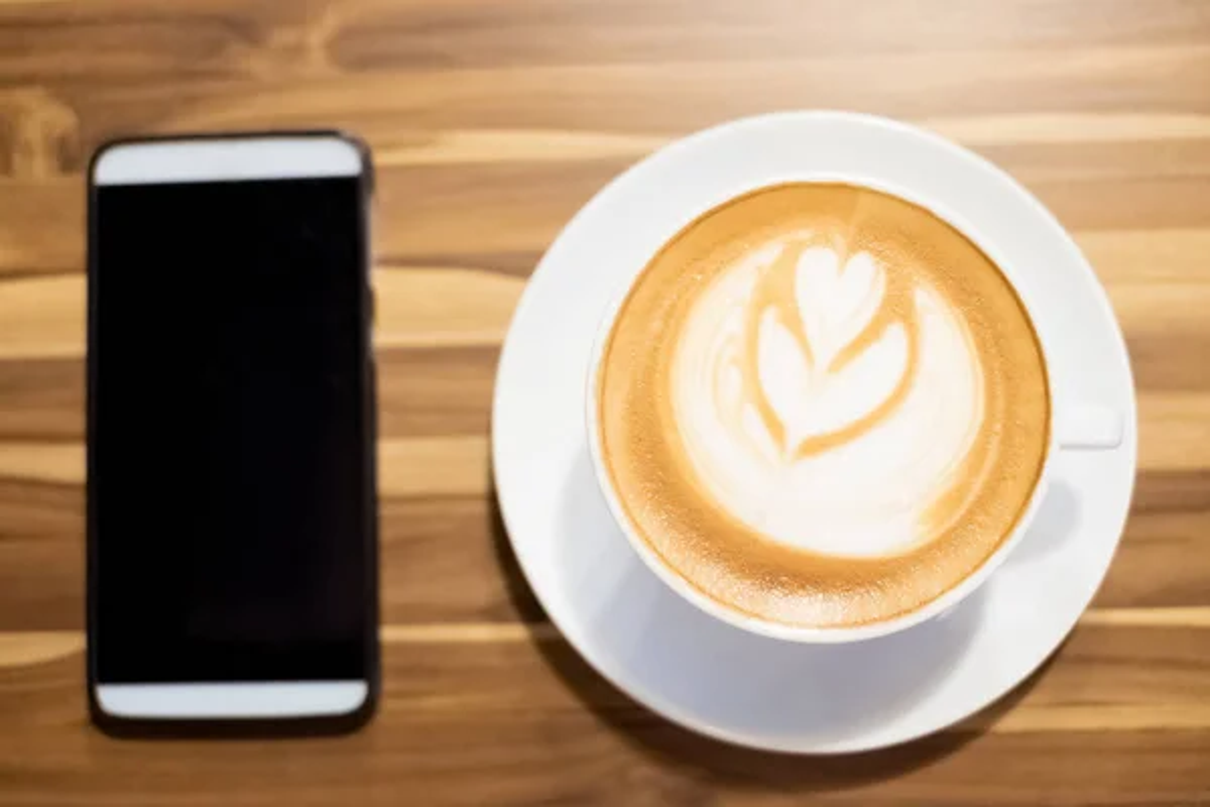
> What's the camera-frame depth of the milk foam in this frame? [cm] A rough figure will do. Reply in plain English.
From the viewpoint of this photo, the milk foam is 46 cm away.
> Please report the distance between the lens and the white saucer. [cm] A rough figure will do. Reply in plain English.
Measured from the camera, the white saucer is 50 cm away.
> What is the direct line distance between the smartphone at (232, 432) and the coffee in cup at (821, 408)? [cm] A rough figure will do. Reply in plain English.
distance from the smartphone at (232, 432) to the coffee in cup at (821, 408) is roughly 17 cm
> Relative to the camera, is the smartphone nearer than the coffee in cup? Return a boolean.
false
